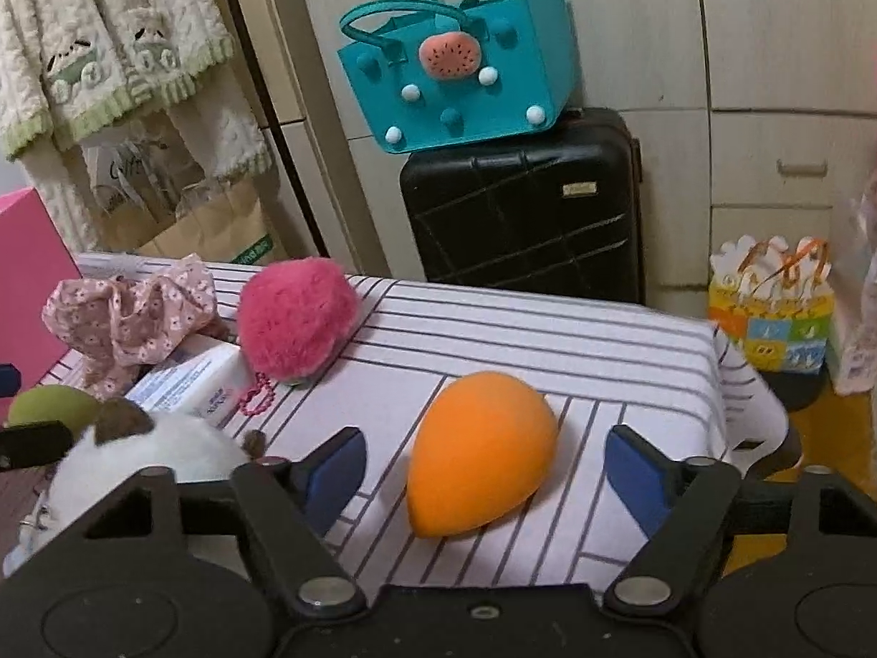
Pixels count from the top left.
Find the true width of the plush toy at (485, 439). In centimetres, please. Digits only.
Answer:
3.9
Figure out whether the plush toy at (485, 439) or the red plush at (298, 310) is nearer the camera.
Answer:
plush toy
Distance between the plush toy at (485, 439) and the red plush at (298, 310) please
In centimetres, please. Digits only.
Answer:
10.7
